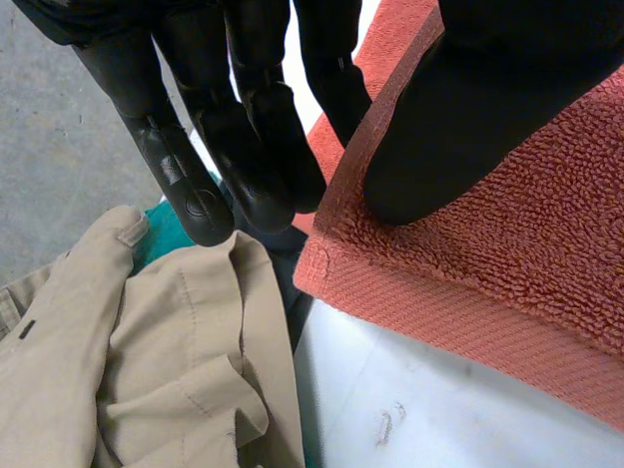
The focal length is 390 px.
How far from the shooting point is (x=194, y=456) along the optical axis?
17.2cm

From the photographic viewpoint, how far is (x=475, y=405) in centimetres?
16.5

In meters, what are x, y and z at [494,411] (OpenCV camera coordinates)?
(0.074, 0.073, 0.159)

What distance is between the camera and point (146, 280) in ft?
0.849

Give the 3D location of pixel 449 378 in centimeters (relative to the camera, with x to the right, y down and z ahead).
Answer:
(6.2, 6.6, 17.7)

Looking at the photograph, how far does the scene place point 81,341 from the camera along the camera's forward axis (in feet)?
0.782

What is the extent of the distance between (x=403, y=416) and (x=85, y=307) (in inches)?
8.30

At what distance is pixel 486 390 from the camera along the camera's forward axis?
6.44 inches

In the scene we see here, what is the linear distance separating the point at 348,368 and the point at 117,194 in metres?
0.545

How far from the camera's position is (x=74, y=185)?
59.4 centimetres

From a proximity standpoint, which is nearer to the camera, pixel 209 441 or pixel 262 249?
pixel 209 441

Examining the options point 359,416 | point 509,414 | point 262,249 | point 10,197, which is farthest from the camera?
point 10,197

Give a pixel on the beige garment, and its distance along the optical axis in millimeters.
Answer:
(141, 362), 239 millimeters

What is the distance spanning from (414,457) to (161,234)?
10.21 inches

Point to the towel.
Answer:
[509, 262]

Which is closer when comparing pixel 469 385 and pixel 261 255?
pixel 469 385

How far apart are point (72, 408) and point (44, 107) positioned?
1.627 ft

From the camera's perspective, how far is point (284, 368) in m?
0.223

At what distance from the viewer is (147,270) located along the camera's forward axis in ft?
0.902
